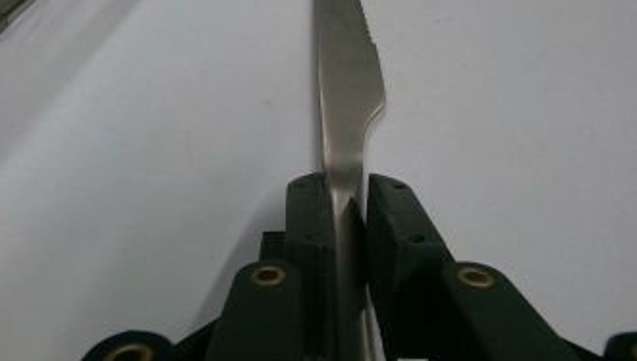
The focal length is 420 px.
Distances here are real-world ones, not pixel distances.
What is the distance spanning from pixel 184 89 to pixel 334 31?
54 millimetres

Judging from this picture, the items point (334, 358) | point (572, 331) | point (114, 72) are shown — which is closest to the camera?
point (334, 358)

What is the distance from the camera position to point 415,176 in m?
0.124

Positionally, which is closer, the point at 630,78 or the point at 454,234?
the point at 454,234

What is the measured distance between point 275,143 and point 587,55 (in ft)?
0.397

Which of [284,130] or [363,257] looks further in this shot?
[284,130]

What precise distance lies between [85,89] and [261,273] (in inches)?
3.80

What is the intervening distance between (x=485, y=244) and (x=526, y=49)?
0.266 feet

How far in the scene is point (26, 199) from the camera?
4.34 inches

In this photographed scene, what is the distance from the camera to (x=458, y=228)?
4.62 inches

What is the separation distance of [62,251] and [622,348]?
11.6 cm

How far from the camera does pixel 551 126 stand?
13.8 cm

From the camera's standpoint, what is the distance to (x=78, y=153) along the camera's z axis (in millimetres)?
118

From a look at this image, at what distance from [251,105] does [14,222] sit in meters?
0.072

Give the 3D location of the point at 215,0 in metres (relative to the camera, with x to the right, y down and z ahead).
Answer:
(-0.038, -0.065, 0.152)

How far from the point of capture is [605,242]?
120 millimetres

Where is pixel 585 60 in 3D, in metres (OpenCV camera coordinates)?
(0.097, -0.044, 0.154)

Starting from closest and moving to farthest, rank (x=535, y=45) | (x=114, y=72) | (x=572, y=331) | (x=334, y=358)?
(x=334, y=358), (x=572, y=331), (x=114, y=72), (x=535, y=45)

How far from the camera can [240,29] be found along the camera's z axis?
14.6 centimetres

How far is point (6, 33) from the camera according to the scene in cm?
13.5

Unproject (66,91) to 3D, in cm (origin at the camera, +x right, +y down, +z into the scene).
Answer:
(-7.8, -2.8, 12.8)

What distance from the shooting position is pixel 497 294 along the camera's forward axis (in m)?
0.065

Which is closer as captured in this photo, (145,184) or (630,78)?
(145,184)
